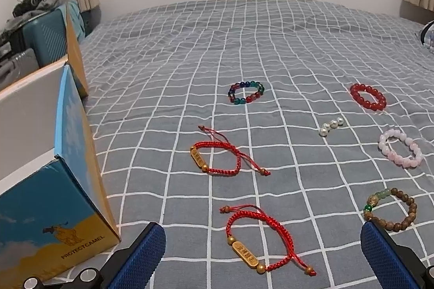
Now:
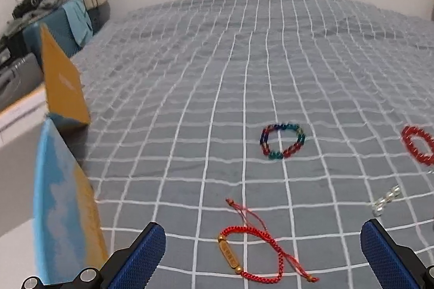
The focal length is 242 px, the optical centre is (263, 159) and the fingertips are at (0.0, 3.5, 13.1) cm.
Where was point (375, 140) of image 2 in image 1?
[325, 92]
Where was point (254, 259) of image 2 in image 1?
[218, 162]
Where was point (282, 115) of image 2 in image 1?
[247, 78]
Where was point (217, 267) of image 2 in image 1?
[187, 167]
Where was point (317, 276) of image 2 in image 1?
[269, 170]
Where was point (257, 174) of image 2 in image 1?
[224, 111]
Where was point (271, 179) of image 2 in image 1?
[235, 113]
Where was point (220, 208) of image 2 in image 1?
[194, 131]
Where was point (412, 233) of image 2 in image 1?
[356, 150]
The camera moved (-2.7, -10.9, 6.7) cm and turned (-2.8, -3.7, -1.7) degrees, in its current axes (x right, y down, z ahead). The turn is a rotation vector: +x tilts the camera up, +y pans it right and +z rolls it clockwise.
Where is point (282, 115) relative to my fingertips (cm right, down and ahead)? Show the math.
In image 1: (247, 78)
Lens distortion: too large to triangulate
Depth by eye ~ 37.6 cm
Right of the camera = (x - centre x) * depth / focal length = (282 - 263) * 37.6 / 242 = 3.0 cm
Down from the camera = (y - centre y) * depth / focal length = (115 - 159) * 37.6 / 242 = -6.8 cm
From the fingertips = (right, down, depth) - fingertips = (3.0, -6.8, 37.6) - (0.0, 3.5, 13.1) = (3.0, -10.3, 24.5) cm
Is that point where the fingertips would close? no
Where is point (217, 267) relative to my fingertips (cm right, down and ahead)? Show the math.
In image 1: (187, 167)
Lens distortion: too large to triangulate
Depth by eye ~ 21.0 cm
Right of the camera ~ -4.4 cm
Down from the camera ~ 10.3 cm
From the fingertips = (right, down, depth) - fingertips = (-4.4, 10.3, 21.0) - (0.0, 3.5, 13.1) = (-4.4, 6.8, 7.9) cm
Is that point where the fingertips would close? no
